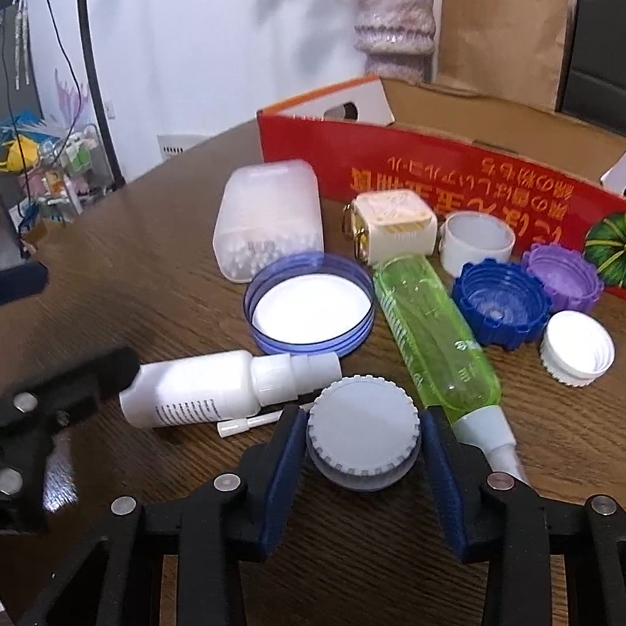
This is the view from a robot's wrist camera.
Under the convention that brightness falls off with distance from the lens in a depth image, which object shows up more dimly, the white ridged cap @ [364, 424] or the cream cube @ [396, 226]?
the cream cube

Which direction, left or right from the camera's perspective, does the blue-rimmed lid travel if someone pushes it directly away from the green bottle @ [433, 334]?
left

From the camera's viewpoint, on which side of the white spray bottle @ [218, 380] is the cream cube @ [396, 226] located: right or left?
right

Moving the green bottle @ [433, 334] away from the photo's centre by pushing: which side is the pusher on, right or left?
left

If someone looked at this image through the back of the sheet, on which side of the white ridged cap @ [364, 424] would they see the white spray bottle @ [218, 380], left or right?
right

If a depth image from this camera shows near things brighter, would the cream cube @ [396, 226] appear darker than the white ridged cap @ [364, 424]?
yes

